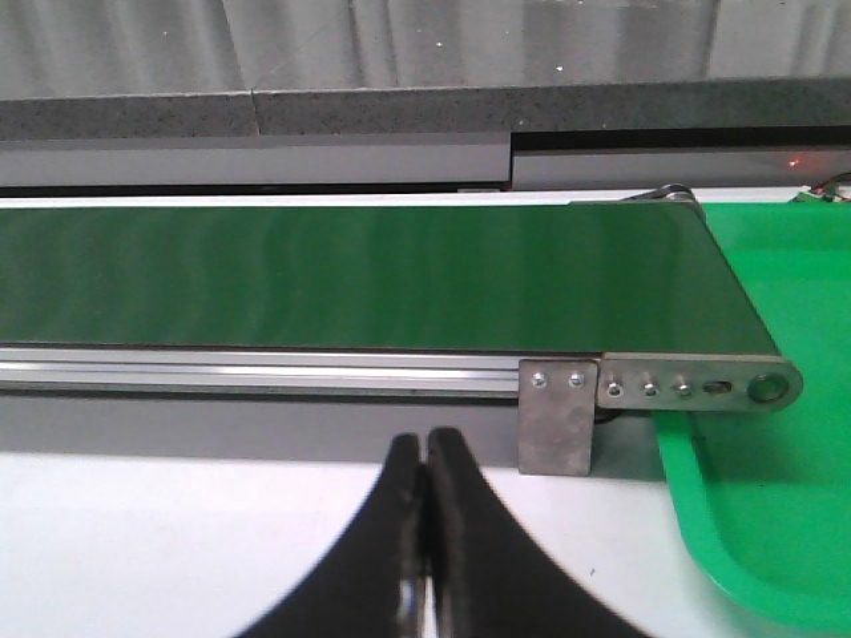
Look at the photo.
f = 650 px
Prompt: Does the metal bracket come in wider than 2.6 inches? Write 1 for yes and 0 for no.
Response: 0

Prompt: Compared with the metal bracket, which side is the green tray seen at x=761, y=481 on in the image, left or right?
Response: right

